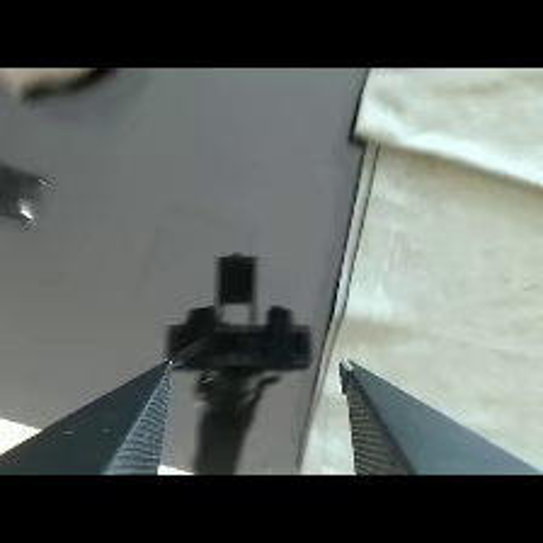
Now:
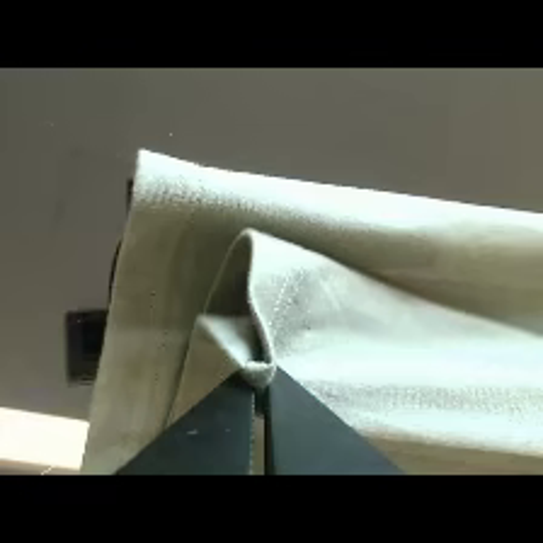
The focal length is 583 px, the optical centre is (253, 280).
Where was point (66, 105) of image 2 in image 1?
[217, 116]
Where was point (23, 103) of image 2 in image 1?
[191, 113]
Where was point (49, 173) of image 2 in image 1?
[202, 158]
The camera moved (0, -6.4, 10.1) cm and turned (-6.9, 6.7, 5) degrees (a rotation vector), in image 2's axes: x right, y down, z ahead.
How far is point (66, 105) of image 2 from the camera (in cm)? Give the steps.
Same point in image 1: (217, 116)
Lens distortion: small
With the camera's turn undone = (217, 116) rotated by (6.9, -6.7, -5) degrees = (126, 41)
Parallax in y = 41 - 105 = -64 px
Pixels from centre = 41 - 280 = -239 px
Depth = (focal length × move down - pixels from centre × move ahead) / parallax = (583 × (-6.4) - (-239) × 10.1) / (-64) = (-3731.2 - (-2413.9)) / (-64) = -1317.3 / (-64) = 20.6 cm
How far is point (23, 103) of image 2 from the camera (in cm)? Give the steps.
Same point in image 1: (191, 113)
Lens distortion: small
With the camera's turn undone = (191, 113) rotated by (6.9, -6.7, -5) degrees = (98, 39)
Parallax in x = 98 - 23 = 75 px
Pixels from centre = 98 - 253 = -155 px
Depth = (focal length × move right - pixels from centre × move ahead) / parallax = (583 × 0 - (-155) × 10.1) / 75 = (0 - (-1565.5)) / 75 = 1565.5 / 75 = 20.9 cm
